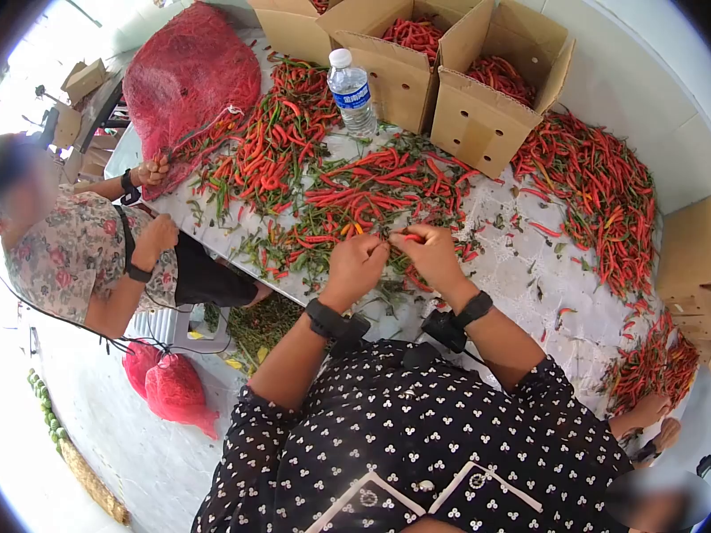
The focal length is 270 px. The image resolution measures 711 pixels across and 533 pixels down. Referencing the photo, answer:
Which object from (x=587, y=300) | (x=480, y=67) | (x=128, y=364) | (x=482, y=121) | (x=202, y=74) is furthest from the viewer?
(x=128, y=364)

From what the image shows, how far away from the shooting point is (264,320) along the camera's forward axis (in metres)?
1.16

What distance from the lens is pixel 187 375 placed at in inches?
43.19

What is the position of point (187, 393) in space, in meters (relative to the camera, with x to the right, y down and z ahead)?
(-0.793, 0.582, 1.001)

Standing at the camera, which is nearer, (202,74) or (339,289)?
(339,289)

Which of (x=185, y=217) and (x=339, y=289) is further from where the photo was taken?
(x=185, y=217)

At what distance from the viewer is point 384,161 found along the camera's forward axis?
493mm

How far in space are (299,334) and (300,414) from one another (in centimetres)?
11.0

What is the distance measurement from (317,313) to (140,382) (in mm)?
1538

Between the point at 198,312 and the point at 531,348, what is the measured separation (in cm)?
148.3

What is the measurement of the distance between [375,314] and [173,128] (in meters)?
0.71

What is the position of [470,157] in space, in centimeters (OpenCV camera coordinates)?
(20.9, -20.4, 44.5)

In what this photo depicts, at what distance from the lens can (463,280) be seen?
0.35m

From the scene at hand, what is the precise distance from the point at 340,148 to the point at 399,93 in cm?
16.9

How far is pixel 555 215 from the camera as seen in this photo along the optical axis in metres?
0.46

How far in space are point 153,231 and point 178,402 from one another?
3.217 ft

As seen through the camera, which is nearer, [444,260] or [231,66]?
[444,260]

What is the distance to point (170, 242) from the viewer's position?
46.5cm

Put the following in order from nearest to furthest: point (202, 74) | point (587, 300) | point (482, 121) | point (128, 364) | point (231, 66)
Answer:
point (482, 121), point (587, 300), point (202, 74), point (231, 66), point (128, 364)

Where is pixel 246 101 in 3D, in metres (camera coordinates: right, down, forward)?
(-0.269, -0.409, 0.545)

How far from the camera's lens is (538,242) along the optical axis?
0.46m

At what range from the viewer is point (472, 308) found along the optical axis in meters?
0.34

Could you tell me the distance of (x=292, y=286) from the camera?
0.49 metres
